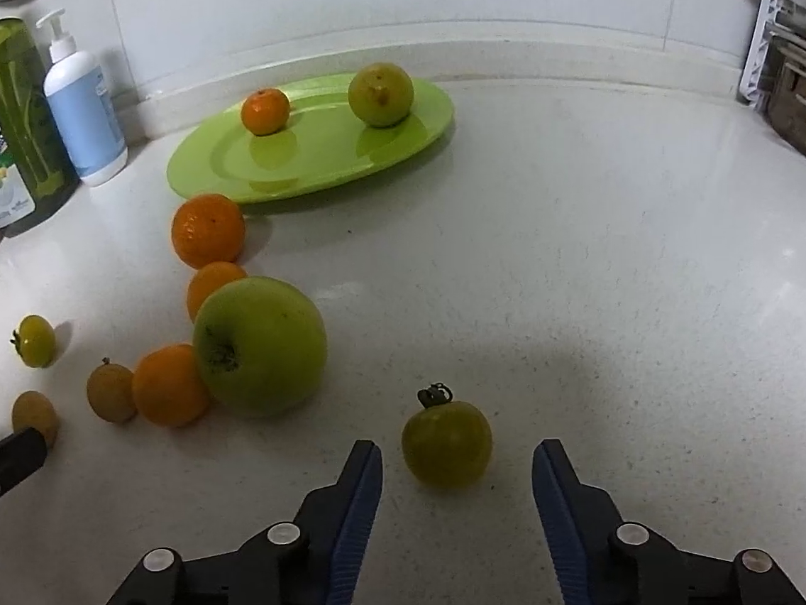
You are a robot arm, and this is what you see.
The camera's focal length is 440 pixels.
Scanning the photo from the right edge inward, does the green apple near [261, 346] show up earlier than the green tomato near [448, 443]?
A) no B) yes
A)

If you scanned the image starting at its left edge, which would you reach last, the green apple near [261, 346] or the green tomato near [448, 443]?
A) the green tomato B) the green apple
A)

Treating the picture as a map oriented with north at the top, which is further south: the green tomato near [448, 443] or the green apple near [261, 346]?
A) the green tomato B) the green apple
A)

